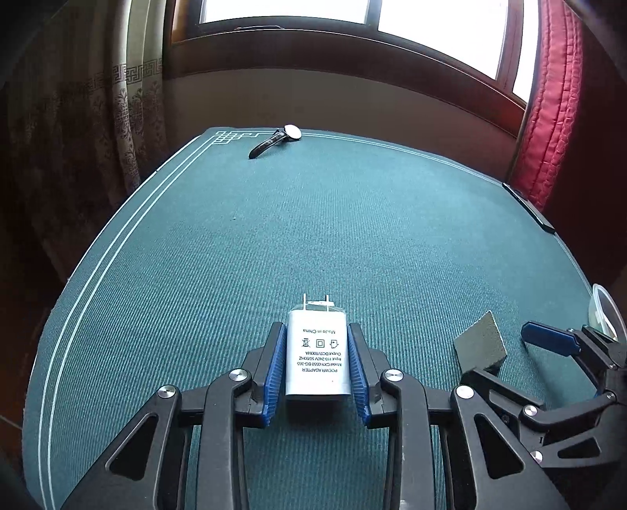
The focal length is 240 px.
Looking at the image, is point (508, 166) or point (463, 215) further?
point (508, 166)

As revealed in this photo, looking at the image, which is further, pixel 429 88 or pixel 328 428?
pixel 429 88

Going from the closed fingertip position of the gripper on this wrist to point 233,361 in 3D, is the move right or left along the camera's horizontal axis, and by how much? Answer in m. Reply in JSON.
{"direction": "left", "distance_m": 0.043}

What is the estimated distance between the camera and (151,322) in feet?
0.404

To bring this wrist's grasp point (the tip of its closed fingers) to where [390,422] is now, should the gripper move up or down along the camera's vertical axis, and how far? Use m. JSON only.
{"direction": "down", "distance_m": 0.018}

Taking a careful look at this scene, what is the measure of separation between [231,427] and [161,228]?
0.186 metres

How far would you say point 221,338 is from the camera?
0.125 m

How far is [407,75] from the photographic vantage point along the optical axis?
1.399ft

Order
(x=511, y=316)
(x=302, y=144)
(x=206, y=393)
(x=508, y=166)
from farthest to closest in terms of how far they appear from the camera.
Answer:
(x=508, y=166) > (x=302, y=144) > (x=511, y=316) > (x=206, y=393)

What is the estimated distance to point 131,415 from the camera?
82 millimetres

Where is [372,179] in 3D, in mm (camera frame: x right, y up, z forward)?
(72, 107, 278)

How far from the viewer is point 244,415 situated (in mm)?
64

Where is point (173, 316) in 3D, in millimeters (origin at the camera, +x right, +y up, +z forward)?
(-87, -31, 129)

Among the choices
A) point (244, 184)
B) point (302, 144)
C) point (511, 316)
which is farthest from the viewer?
point (302, 144)

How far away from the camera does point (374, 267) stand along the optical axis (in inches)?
6.89

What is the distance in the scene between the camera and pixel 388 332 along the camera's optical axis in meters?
0.139

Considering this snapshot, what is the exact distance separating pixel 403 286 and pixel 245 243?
0.397ft

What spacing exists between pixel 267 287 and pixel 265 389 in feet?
0.282

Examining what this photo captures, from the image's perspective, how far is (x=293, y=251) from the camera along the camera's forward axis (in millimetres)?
177

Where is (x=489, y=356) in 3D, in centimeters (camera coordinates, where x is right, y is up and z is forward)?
(10.0, -5.1, 10.4)

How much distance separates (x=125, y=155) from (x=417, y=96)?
0.751m

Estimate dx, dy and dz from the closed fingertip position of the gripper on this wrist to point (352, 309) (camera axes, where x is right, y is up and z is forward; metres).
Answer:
(0.024, 0.007, 0.018)

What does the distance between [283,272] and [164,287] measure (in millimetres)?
84

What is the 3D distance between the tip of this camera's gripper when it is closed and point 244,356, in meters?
0.041

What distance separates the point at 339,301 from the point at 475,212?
25.5 centimetres

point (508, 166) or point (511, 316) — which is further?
point (508, 166)

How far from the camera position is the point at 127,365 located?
10.1cm
